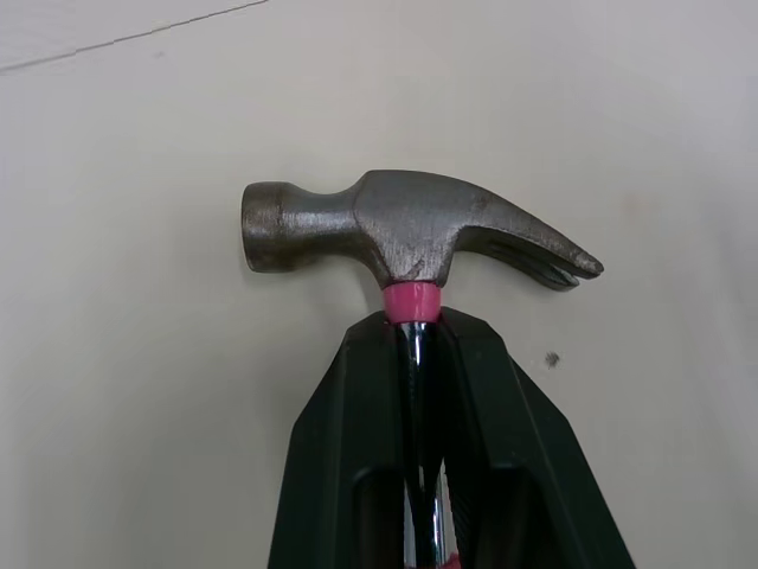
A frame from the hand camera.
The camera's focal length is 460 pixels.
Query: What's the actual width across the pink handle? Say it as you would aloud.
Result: one centimetre
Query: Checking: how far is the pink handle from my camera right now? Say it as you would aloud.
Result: nine centimetres
